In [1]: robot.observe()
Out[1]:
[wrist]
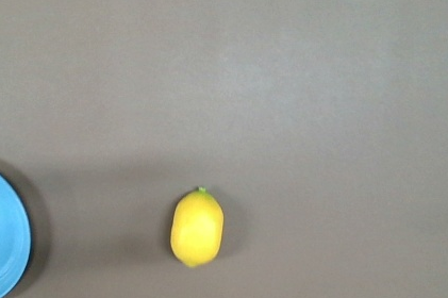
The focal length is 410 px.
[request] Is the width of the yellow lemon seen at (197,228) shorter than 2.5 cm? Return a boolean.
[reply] False
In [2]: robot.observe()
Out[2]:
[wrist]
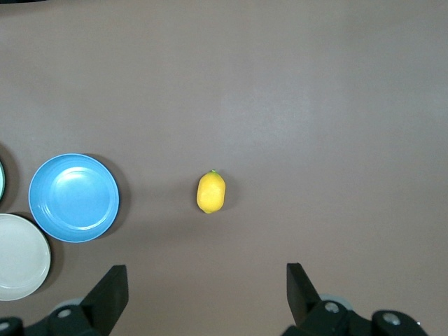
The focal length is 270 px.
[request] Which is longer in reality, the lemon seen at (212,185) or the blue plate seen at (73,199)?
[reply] The blue plate
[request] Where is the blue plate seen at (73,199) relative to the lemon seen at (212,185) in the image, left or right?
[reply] Left
